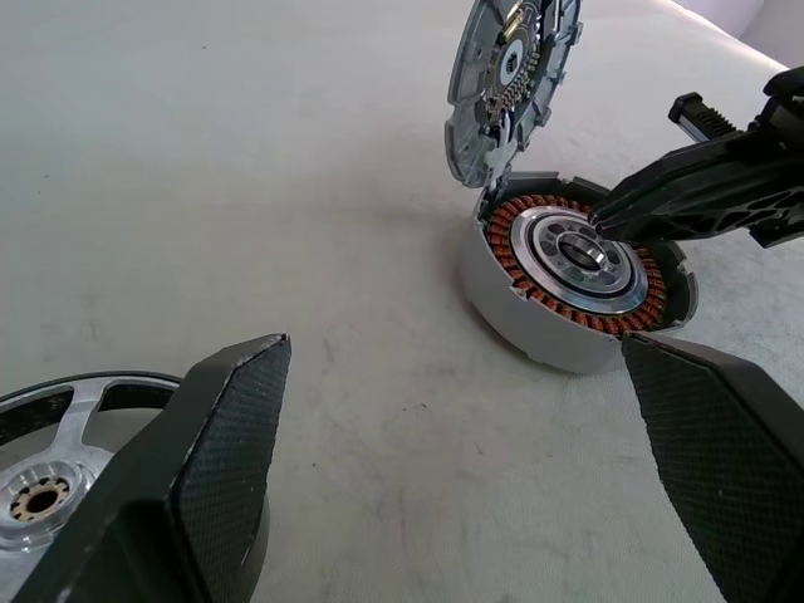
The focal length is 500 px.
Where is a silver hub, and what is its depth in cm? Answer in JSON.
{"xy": [596, 275], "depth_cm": 19.6}
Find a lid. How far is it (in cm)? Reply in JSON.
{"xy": [518, 40], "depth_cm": 17.6}
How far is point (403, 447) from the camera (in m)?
0.16
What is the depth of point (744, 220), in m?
0.18
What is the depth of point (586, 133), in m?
0.33
